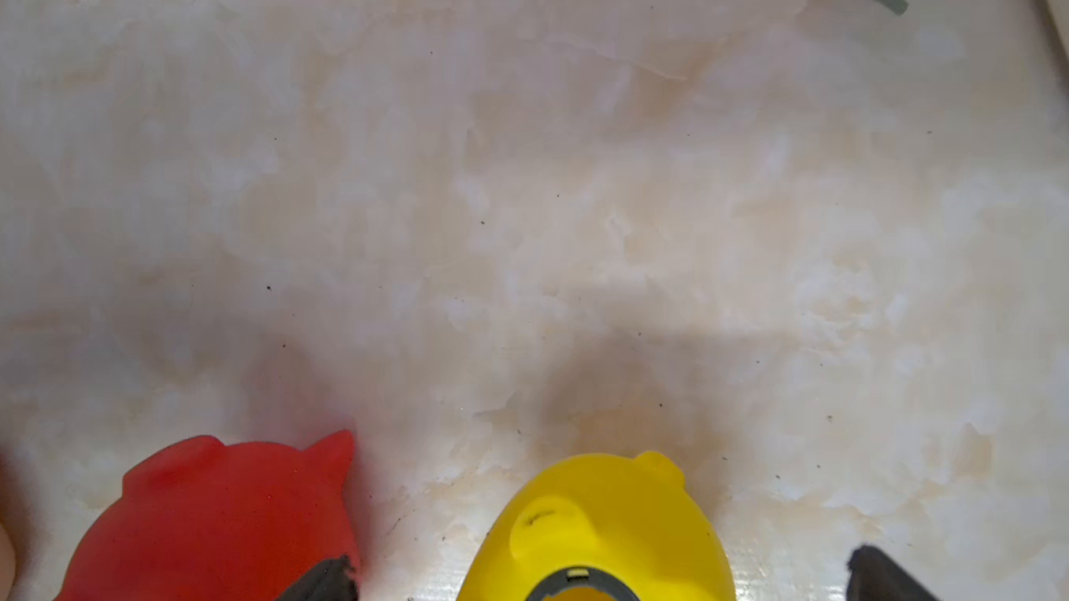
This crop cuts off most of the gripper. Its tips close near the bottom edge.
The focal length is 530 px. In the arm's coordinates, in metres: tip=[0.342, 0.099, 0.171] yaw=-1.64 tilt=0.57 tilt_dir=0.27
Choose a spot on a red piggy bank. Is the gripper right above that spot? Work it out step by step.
Red piggy bank: pixel (206, 532)
Spot straight below the gripper: (673, 422)
Gap right in the image ≈ -0.174 m
Gap up in the image ≈ -0.033 m
Image right, in the arm's axes = (cos(yaw), sin(yaw)) = (cos(-1.64), sin(-1.64)) = (-0.069, -0.998)
Image up, in the arm's axes = (-sin(yaw), cos(yaw)) = (0.998, -0.069)
Move = gap right × image right + gap up × image up = -0.174 × (-0.069, -0.998) + (-0.033) × (0.998, -0.069) = (-0.021, 0.176) m
New position = tip + move = (0.342, 0.099) + (-0.021, 0.176) = (0.321, 0.275) m
Length of the move = √((-0.021)² + 0.176²) = 0.177 m
Lined up (within 0.02 m)? 0.177 ≥ 0.02, so no
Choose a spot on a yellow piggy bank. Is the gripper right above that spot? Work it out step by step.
Yellow piggy bank: pixel (600, 508)
Spot straight below the gripper: (673, 422)
Gap right in the image ≈ -0.016 m
Gap up in the image ≈ -0.012 m
Image right, in the arm's axes = (cos(yaw), sin(yaw)) = (cos(-1.64), sin(-1.64)) = (-0.069, -0.998)
Image up, in the arm's axes = (-sin(yaw), cos(yaw)) = (0.998, -0.069)
Move = gap right × image right + gap up × image up = -0.016 × (-0.069, -0.998) + (-0.012) × (0.998, -0.069) = (-0.011, 0.017) m
New position = tip + move = (0.342, 0.099) + (-0.011, 0.017) = (0.331, 0.116) m
Length of the move = √((-0.011)² + 0.017²) = 0.02025 m
Lined up (within 0.02 m)? 0.02025 ≥ 0.02, so no
